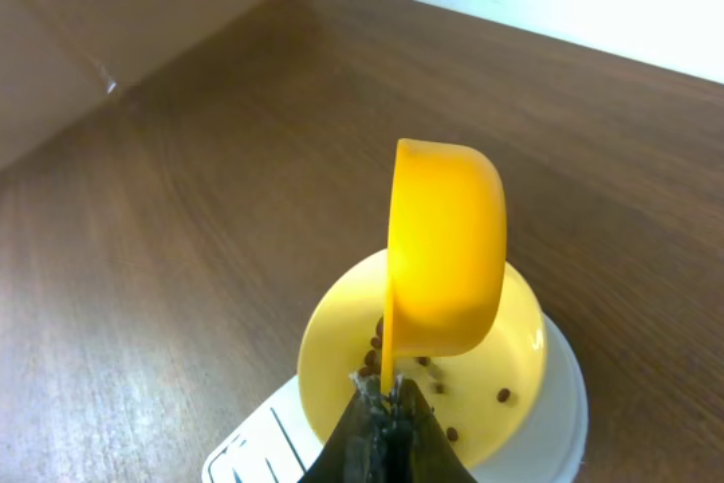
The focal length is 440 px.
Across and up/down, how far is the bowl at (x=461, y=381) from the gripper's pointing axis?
Aligning the claw with the bowl at (x=461, y=381) in the gripper frame takes 3.5 cm right and 9.1 cm down.
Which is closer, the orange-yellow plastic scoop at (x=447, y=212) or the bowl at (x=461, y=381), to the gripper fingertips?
It would be the orange-yellow plastic scoop.
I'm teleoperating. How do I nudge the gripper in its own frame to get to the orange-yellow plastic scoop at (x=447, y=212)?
The gripper should go 1.2 cm right, 3.6 cm up and 2.1 cm forward.
